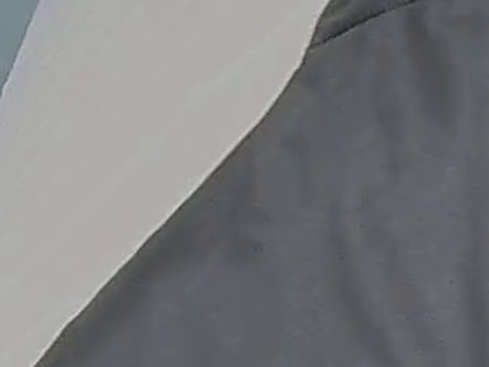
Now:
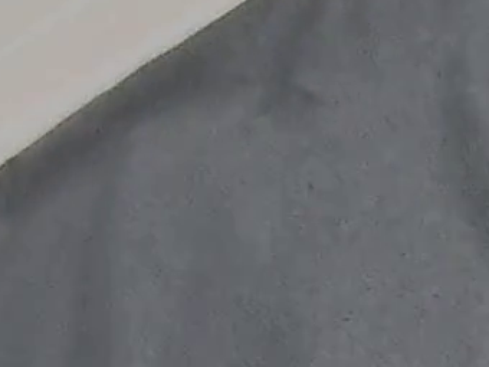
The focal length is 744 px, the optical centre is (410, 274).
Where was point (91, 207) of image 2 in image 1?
[128, 355]
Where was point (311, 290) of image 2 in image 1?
out of view
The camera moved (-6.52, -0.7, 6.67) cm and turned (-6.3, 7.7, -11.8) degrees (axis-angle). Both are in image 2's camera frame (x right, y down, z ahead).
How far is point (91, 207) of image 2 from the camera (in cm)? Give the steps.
Same point in image 1: (128, 355)
Lens distortion: too large to triangulate
Estimated depth ≈ 25.0 cm
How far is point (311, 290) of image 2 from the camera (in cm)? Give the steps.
Same point in image 1: out of view, so can't triangulate
Estimated depth ≈ 18.2 cm
